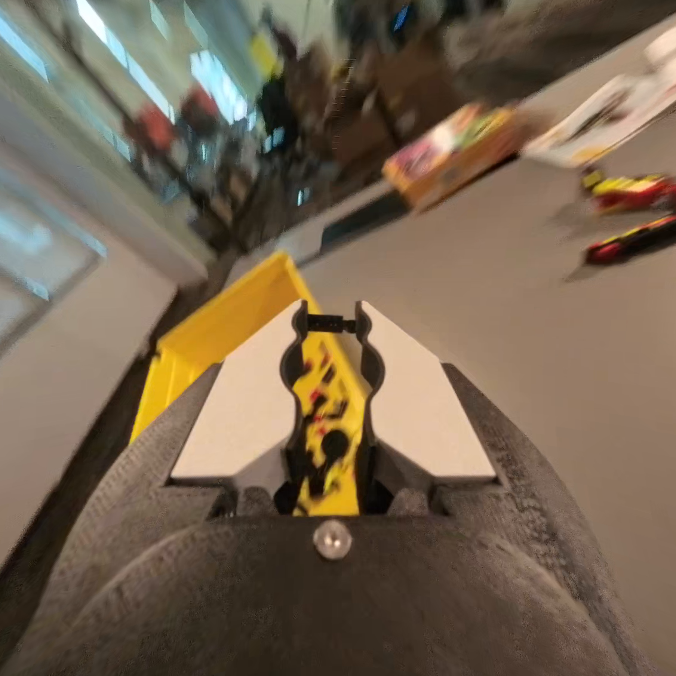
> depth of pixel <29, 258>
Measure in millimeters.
2317 millimeters.
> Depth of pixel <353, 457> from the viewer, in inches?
10.4 inches.
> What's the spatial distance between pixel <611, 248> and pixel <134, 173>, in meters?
3.717 meters.
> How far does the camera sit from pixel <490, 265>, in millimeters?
321 millimeters.
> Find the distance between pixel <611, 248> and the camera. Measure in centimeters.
24.7 centimeters.
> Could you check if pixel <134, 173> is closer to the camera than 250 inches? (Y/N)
Y.
